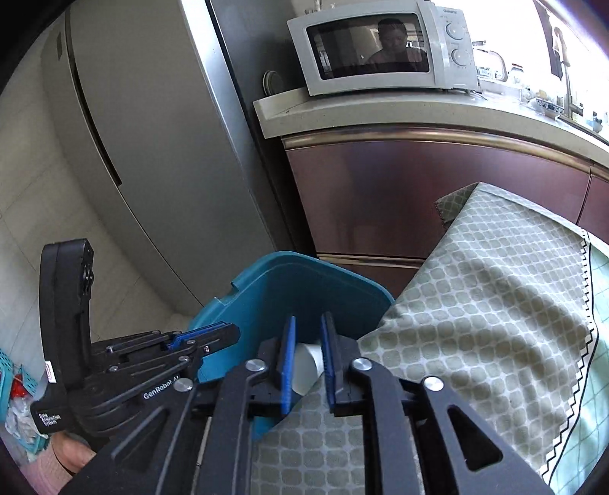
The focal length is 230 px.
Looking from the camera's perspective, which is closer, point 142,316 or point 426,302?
point 426,302

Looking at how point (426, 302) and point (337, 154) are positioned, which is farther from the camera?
point (337, 154)

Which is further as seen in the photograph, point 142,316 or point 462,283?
point 142,316

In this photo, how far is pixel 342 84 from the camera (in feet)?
1.488

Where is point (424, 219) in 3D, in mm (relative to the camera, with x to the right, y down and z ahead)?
(251, -95, 447)

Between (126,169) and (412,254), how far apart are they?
0.805 m

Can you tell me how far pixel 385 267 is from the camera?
58.3 centimetres

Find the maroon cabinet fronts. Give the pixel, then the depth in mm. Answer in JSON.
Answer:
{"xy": [418, 198], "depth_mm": 419}

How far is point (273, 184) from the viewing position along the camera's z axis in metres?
0.490

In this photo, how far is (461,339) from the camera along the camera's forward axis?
0.375 feet

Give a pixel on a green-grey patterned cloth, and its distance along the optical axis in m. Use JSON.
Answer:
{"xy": [475, 304], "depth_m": 0.126}

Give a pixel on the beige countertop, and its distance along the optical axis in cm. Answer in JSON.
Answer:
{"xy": [380, 110], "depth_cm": 32.1}

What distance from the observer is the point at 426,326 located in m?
0.127

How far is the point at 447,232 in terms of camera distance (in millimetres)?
184

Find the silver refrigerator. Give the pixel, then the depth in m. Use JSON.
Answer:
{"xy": [152, 152], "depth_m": 0.412}

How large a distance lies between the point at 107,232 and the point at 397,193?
122.4 cm

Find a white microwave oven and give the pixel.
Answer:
[380, 49]

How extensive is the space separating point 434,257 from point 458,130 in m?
0.305

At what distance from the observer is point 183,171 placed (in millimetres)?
434

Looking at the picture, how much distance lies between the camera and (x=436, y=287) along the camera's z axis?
146mm

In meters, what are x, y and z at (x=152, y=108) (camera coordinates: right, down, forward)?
(-0.318, -0.321, 0.323)

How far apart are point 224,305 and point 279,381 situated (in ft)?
0.721
